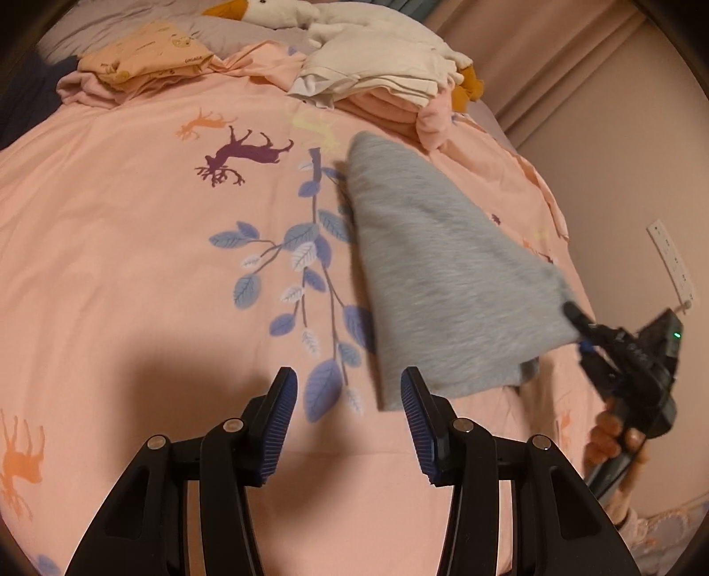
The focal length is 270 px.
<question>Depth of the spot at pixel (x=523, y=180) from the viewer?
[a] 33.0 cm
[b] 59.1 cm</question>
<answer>[b] 59.1 cm</answer>
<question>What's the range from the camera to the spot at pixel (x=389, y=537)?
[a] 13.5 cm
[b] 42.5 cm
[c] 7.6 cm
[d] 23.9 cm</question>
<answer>[a] 13.5 cm</answer>
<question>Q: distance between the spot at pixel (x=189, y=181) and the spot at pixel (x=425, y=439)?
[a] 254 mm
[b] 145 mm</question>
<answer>[a] 254 mm</answer>
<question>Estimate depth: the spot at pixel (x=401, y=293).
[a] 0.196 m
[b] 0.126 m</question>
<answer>[a] 0.196 m</answer>
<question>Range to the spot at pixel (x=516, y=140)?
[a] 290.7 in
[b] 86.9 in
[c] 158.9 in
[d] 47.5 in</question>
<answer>[d] 47.5 in</answer>
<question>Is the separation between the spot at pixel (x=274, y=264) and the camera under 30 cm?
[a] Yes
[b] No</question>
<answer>[a] Yes</answer>
